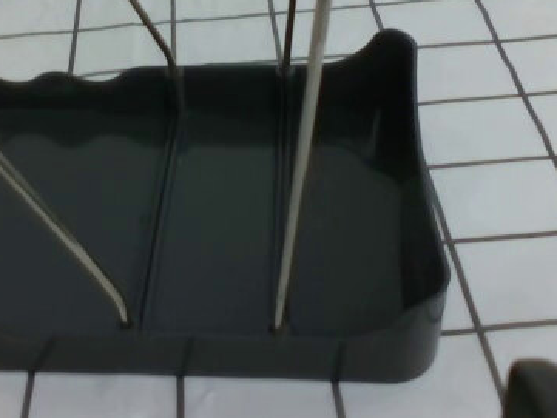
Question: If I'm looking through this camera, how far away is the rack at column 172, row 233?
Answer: 0.355 m

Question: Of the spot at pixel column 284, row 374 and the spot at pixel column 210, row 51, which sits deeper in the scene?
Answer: The spot at pixel column 210, row 51

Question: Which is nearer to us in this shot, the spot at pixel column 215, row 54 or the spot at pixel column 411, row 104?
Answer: The spot at pixel column 411, row 104

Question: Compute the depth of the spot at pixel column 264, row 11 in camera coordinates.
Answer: 0.469 m

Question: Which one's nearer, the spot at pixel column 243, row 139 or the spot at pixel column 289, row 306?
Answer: The spot at pixel column 289, row 306

